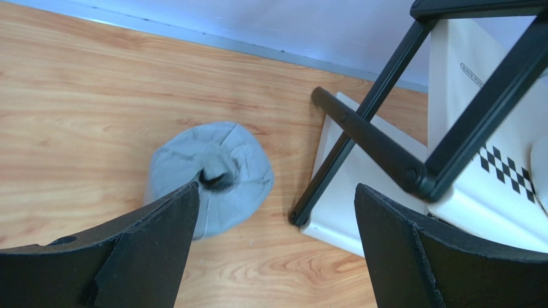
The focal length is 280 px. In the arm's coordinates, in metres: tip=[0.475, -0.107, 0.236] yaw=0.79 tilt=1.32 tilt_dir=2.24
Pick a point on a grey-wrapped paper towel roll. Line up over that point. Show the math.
Grey-wrapped paper towel roll: pixel (214, 155)
Spot straight below the gripper: (220, 223)
Offset right in the picture ~ -0.015 m
Offset up in the picture ~ 0.057 m
Picture right, in the arm's axes = (cos(yaw), sin(yaw)) = (cos(0.79), sin(0.79)) = (0.704, 0.710)
Picture up, in the arm's axes = (-sin(yaw), cos(yaw)) = (-0.710, 0.704)
Move = offset right * picture right + offset up * picture up = -0.015 * (0.704, 0.710) + 0.057 * (-0.710, 0.704) = (-0.051, 0.029) m
Target = tip + move = (0.475, -0.107) + (-0.051, 0.029) = (0.424, -0.078) m
Length of the move = sqrt((-0.051)**2 + 0.029**2) = 0.059 m
Lined up already (within 0.02 m)? 0.059 >= 0.02, so no
